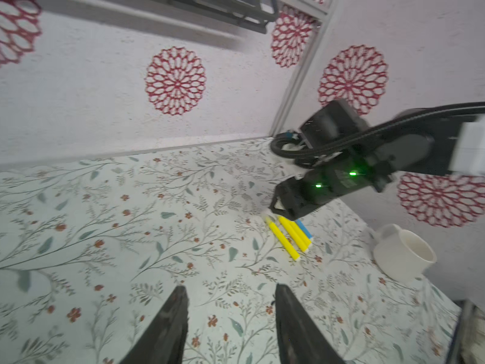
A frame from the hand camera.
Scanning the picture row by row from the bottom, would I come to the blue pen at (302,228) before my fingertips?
No.
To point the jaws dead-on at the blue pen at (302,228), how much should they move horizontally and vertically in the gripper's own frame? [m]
To center the blue pen at (302,228) on the tool axis, the gripper moves 0.16 metres right and 0.24 metres down.
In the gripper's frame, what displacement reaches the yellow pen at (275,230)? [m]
Shift 0.09 metres right, 0.23 metres down and 0.31 metres forward.
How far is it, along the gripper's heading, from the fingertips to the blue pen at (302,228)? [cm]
The blue pen at (302,228) is 33 centimetres ahead.
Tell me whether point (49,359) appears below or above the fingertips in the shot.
Point (49,359) appears below the fingertips in the shot.
